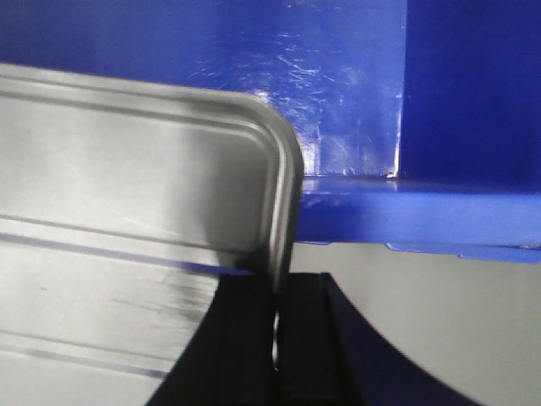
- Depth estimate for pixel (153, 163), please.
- 12.0 cm
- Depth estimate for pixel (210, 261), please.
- 12.4 cm
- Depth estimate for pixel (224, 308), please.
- 9.2 cm
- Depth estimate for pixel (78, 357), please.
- 14.0 cm
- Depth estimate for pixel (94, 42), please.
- 30.8 cm
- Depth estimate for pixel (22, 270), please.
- 13.2 cm
